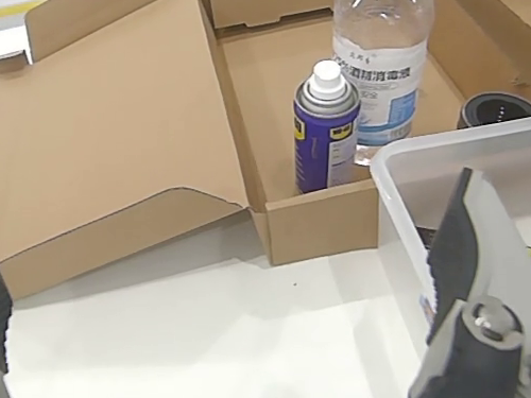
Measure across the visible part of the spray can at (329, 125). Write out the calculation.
Actual size: about 4.0 cm
Opposite edges: (294, 127), (354, 125)
Size in the image = sqrt((354 - 294)^2 + (127 - 125)^2) = 60 px
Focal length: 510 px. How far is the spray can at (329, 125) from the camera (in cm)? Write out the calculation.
Depth = focal length * actual size / size in the image = 510 * 4.0 / 60 = 34.0 cm
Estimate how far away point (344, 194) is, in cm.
31.7
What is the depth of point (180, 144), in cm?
37.9
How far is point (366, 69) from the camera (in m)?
0.344
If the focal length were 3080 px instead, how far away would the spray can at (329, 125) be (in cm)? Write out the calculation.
Depth = focal length * actual size / size in the image = 3080 * 4.0 / 60 = 205.3 cm
